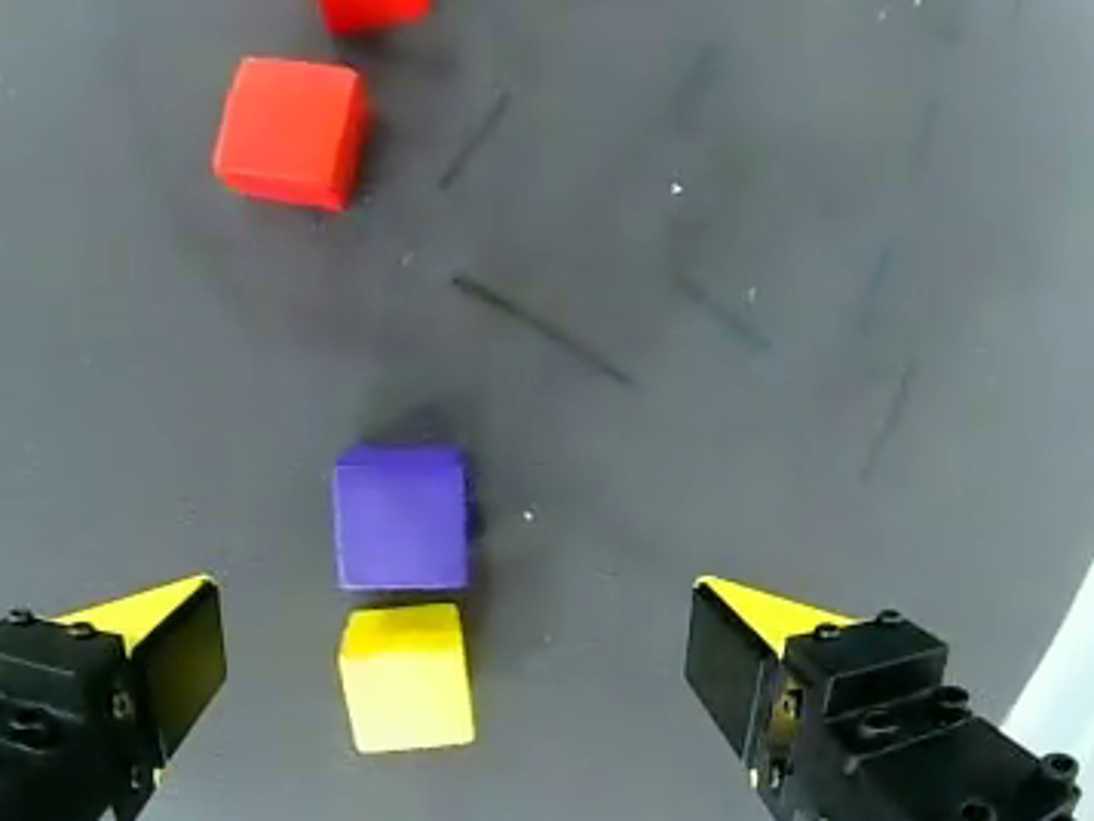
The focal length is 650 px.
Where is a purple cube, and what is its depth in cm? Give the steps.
Pixel: (393, 497)
Endpoints: (335, 519), (467, 519)
Size in the image = 467 - 335 = 132 px
Physical size ≈ 3.0 cm
Depth = focal length * physical size / size in the image = 650 * 3.0 / 132 = 14.8 cm
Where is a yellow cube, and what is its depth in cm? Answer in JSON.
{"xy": [402, 660], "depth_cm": 14.4}
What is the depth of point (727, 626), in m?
0.083
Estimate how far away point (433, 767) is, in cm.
17.6
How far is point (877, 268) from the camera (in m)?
0.185
